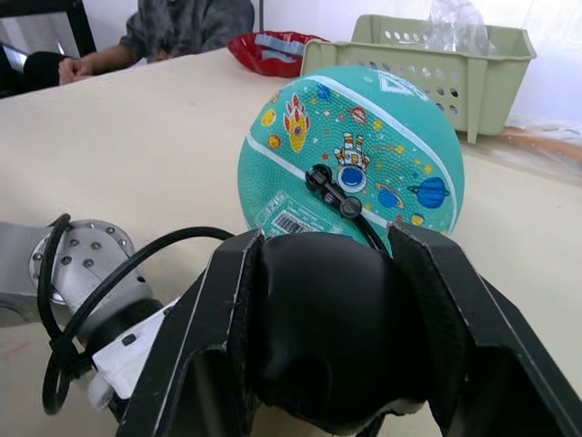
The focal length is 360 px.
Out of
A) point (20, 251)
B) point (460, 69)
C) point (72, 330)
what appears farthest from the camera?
point (460, 69)

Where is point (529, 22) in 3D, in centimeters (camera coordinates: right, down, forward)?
(40.8, -32.9, 59.9)

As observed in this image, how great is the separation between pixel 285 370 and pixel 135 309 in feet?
0.552

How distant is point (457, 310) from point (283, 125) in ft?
0.672

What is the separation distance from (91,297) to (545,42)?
0.755 metres

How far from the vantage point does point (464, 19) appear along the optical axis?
1.628 ft

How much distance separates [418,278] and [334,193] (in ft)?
0.549

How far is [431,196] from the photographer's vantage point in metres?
0.225

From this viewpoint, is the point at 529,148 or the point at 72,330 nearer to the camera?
the point at 72,330

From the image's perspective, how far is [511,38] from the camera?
0.569 m

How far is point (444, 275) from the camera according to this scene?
0.065 meters

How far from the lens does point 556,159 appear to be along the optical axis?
448 mm

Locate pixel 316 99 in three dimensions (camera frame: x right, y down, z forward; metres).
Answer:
(0.018, -0.077, 0.238)

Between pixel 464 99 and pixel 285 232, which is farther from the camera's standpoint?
pixel 464 99

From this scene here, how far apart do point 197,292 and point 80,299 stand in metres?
0.167

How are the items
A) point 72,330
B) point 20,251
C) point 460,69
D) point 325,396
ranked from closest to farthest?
point 325,396 < point 72,330 < point 20,251 < point 460,69

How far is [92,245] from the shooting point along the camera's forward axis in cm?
22.0

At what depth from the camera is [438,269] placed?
66 millimetres

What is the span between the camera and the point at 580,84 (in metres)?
0.589

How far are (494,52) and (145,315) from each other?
0.543m

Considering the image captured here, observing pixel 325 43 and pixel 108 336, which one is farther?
pixel 325 43

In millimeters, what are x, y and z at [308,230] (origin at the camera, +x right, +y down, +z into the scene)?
(13, 10, 243)

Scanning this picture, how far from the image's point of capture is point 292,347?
2.58 inches
